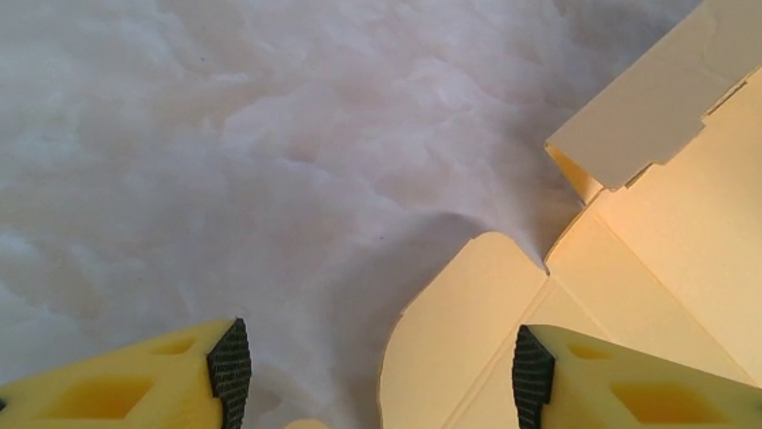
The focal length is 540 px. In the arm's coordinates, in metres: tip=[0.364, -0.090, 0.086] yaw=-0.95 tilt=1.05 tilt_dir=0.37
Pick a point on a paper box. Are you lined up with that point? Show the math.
Paper box: at (687, 264)
Where the gripper would land if lowered straight down: (281, 395)
Gap right in the image ≈ 0.161 m
Gap up in the image ≈ 0.055 m
Image right, in the arm's axes = (cos(yaw), sin(yaw)) = (cos(-0.95), sin(-0.95)) = (0.582, -0.813)
Image up, in the arm's axes = (-sin(yaw), cos(yaw)) = (0.813, 0.582)
Move = gap right × image right + gap up × image up = 0.161 × (0.582, -0.813) + 0.055 × (0.813, 0.582) = (0.138, -0.099) m
Target = tip + move = (0.364, -0.090) + (0.138, -0.099) = (0.502, -0.189) m
Length of the move = √(0.138² + (-0.099)²) = 0.170 m
Lined up (within 0.02 m)? 0.170 ≥ 0.02, so no
